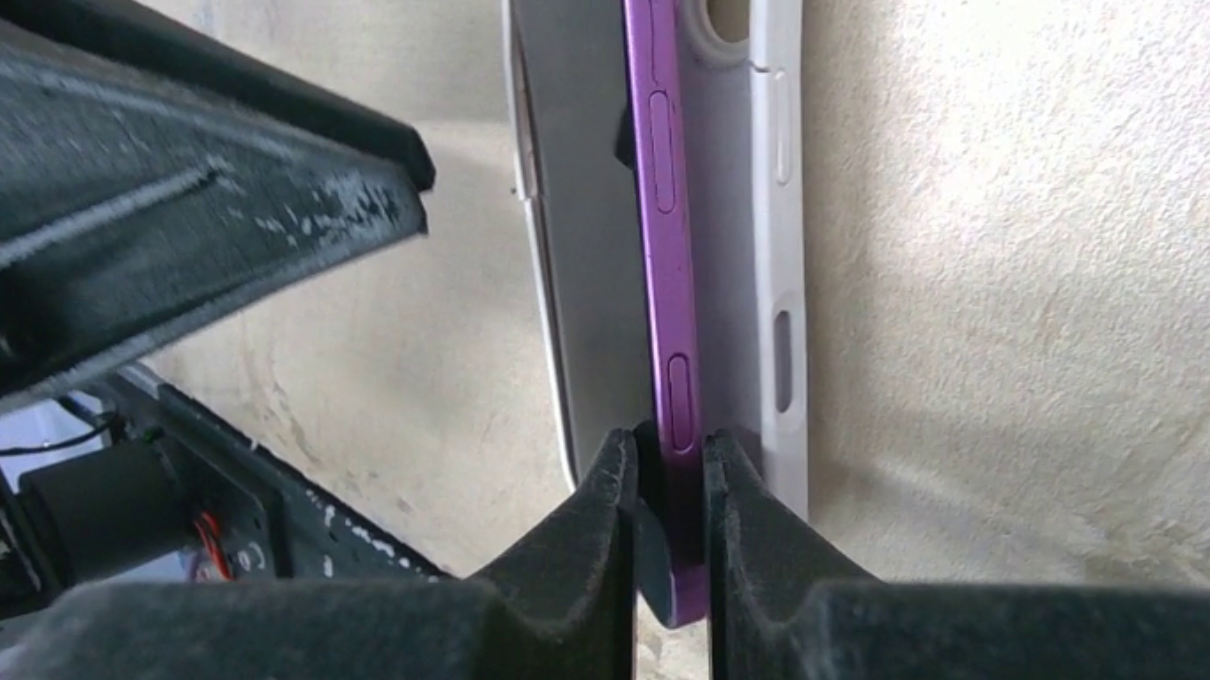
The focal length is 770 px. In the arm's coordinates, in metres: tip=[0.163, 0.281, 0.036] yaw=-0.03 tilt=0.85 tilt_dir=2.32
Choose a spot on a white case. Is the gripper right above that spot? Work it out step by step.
White case: pixel (739, 78)
Going straight down, the gripper lands at: (757, 403)
Error right in the image ≈ 0.006 m (measured parallel to the ground, though from here the point appears left of the landing spot)
Error up in the image ≈ 0.067 m
Image right, in the arm's axes = (cos(yaw), sin(yaw)) = (cos(-0.03), sin(-0.03)) = (1.000, -0.030)
Image up, in the arm's axes = (-sin(yaw), cos(yaw)) = (0.030, 1.000)
Move = error right × image right + error up × image up = 0.006 × (1.000, -0.030) + 0.067 × (0.030, 1.000) = (0.008, 0.067) m
New position = tip + move = (0.163, 0.281) + (0.008, 0.067) = (0.171, 0.348) m
Length of the move = √(0.008² + 0.067²) = 0.067 m
Lined up (within 0.02 m)? 0.067 ≥ 0.02, so no
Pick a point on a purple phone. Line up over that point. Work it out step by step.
Purple phone: pixel (661, 213)
Going straight down, the gripper lands at: (757, 403)
Error right in the image ≈ 0.004 m
Error up in the image ≈ 0.046 m
Image right, in the arm's axes = (cos(yaw), sin(yaw)) = (cos(-0.03), sin(-0.03)) = (1.000, -0.030)
Image up, in the arm's axes = (-sin(yaw), cos(yaw)) = (0.030, 1.000)
Move = error right × image right + error up × image up = 0.004 × (1.000, -0.030) + 0.046 × (0.030, 1.000) = (0.005, 0.046) m
New position = tip + move = (0.163, 0.281) + (0.005, 0.046) = (0.168, 0.327) m
Length of the move = √(0.005² + 0.046²) = 0.046 m
Lined up to begin with (within 0.02 m)? 0.046 ≥ 0.02, so no
